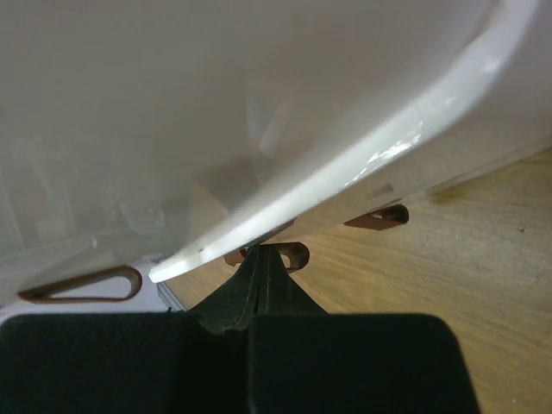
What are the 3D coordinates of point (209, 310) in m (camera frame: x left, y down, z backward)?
(0.016, 0.024, -0.079)

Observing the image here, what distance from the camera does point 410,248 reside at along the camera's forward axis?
0.785 ft

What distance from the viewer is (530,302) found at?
7.15 inches

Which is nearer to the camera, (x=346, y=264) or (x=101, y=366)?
(x=101, y=366)

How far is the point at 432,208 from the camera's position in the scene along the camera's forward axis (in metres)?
0.219

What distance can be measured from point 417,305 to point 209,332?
0.775 feet

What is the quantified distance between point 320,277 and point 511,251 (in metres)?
0.177

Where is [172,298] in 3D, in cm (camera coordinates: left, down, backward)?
(27.0, 22.9, -85.7)

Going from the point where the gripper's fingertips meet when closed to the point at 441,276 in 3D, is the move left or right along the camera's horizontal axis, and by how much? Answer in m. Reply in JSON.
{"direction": "right", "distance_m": 0.114}

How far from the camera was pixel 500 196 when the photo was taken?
7.24 inches

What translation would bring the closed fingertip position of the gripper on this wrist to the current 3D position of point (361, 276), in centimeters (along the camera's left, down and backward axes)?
(-7.6, 3.7, -13.5)

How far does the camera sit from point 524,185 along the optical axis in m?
0.173

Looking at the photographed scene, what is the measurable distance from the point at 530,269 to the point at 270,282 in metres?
0.158

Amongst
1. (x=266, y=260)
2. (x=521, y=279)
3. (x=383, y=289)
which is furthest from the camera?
(x=383, y=289)

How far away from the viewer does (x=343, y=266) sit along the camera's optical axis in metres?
0.301

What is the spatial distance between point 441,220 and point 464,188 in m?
0.026

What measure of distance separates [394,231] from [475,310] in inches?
2.81

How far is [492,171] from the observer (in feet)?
0.606

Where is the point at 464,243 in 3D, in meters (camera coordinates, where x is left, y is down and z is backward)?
(-0.114, 0.021, -0.206)

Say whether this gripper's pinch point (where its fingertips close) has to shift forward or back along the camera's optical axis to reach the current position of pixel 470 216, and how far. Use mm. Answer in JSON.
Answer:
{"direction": "forward", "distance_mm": 51}

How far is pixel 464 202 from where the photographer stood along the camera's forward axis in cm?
20.1

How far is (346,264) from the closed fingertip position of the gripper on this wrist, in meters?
0.165

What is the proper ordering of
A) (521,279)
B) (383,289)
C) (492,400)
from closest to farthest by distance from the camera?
(521,279) → (492,400) → (383,289)

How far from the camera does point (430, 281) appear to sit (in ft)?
0.755

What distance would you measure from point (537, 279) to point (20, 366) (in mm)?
218

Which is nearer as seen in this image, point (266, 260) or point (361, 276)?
point (266, 260)
